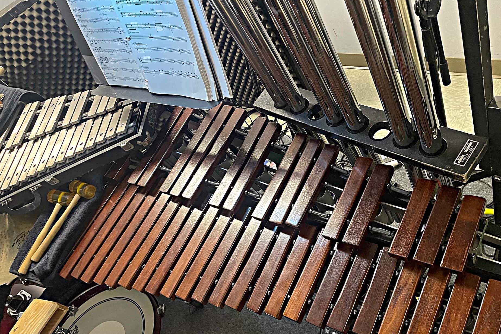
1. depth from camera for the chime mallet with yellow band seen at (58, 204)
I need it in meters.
1.53 meters
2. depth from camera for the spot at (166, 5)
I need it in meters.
1.16 meters
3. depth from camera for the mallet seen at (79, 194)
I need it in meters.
1.49 meters
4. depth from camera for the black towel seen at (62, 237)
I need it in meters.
1.45 meters
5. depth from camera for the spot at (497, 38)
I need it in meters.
1.96 meters
